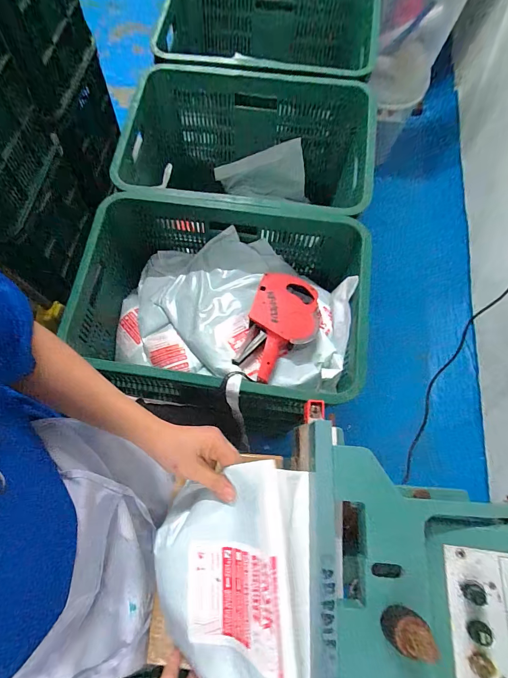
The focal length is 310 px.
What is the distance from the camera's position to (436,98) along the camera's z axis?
172.7 centimetres

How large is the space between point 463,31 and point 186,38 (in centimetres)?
123.5

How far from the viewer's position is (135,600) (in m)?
0.34

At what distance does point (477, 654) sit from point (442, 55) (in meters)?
2.14

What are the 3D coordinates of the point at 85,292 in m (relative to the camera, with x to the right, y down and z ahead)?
(-0.320, -0.078, 0.564)

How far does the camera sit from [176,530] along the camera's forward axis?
311mm

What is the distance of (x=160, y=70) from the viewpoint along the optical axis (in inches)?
31.31

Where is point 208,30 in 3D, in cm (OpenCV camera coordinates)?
(-15.0, -84.9, 104.8)

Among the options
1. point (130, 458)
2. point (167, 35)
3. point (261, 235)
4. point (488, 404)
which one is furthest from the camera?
point (488, 404)

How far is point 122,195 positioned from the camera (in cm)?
63.4

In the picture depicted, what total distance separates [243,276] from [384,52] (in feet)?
3.54

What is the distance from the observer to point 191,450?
320 millimetres

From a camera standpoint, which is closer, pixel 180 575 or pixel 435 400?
pixel 180 575

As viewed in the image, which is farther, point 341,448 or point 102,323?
point 102,323

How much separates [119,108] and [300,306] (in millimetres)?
1615

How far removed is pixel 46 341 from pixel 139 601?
14.11 inches

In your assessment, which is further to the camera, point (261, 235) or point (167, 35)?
point (167, 35)

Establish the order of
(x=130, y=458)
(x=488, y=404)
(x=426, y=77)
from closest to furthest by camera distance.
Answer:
(x=130, y=458) → (x=488, y=404) → (x=426, y=77)

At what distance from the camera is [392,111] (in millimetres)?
1375

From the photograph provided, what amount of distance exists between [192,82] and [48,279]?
60.0 cm

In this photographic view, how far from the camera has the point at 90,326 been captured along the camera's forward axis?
0.58 m

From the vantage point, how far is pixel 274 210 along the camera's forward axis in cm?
65.0

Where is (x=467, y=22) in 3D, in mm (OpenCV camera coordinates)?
(842, -1247, 1638)
